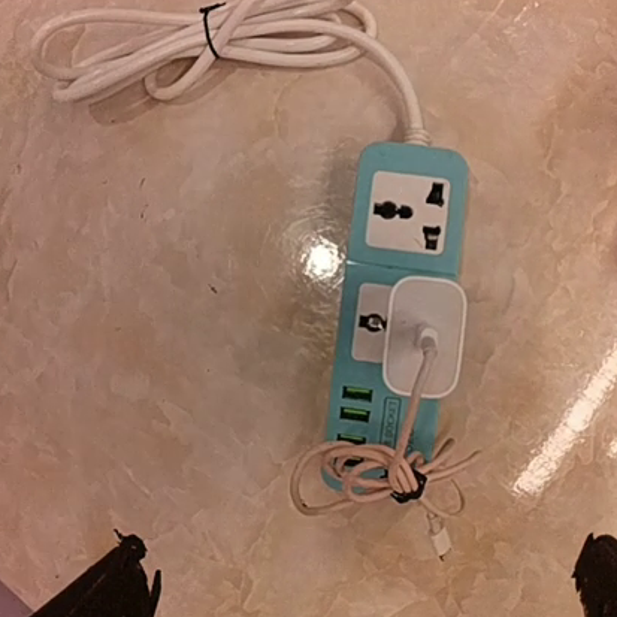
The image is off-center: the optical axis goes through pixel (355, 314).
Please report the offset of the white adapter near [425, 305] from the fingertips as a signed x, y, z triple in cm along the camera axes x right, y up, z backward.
(2.3, 5.4, -9.0)
